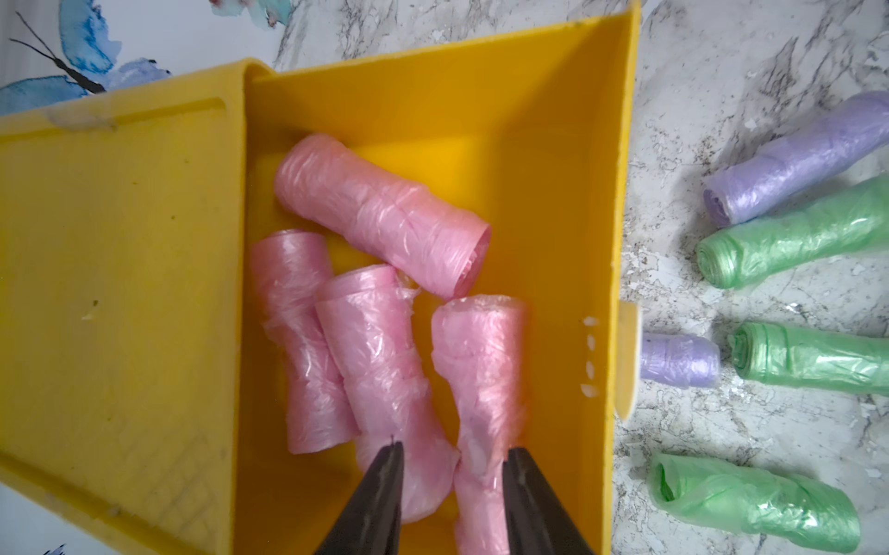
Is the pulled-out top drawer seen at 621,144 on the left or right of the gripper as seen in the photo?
right
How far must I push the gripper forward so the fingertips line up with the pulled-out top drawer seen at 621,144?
24 millimeters
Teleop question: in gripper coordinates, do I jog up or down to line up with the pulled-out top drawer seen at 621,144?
up
